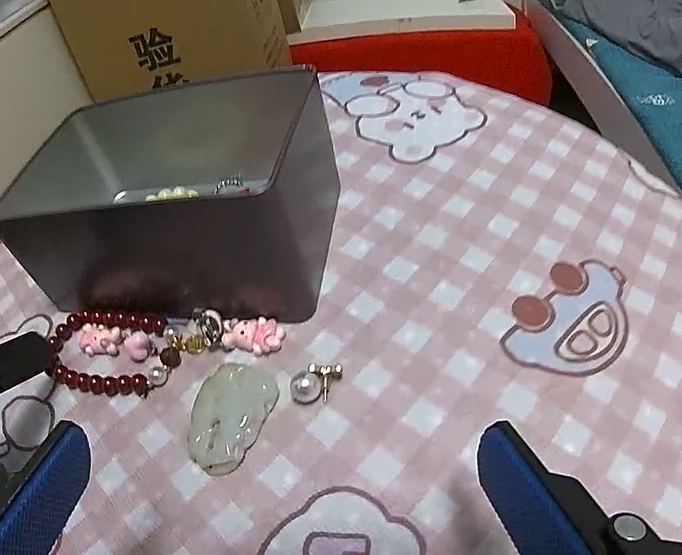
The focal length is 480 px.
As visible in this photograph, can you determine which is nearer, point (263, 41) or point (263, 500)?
point (263, 500)

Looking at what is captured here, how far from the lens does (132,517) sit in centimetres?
14.8

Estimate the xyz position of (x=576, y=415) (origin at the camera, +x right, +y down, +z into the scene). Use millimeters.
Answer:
(86, 48, 153)

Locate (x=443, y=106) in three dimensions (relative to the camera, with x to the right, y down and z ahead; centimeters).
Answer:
(6.5, -10.4, 28.0)

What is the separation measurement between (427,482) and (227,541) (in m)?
0.069

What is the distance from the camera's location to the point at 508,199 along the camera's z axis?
226 millimetres

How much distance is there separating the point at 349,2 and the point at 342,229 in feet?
4.856

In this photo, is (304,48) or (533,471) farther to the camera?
(304,48)

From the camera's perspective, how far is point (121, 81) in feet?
3.272

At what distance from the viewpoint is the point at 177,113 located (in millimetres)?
230

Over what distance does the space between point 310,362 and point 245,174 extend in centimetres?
12.5

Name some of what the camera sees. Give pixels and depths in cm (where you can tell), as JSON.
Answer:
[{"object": "pink checked cartoon cloth", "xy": [558, 220], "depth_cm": 21.3}, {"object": "pink charm strand", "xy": [255, 336]}]

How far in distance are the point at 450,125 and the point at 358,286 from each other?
126 mm

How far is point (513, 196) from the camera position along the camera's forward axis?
227 mm

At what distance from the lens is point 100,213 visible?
0.161m

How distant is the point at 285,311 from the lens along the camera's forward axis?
0.192 meters

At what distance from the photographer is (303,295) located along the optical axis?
0.189 meters

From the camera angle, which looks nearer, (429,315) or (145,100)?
(429,315)
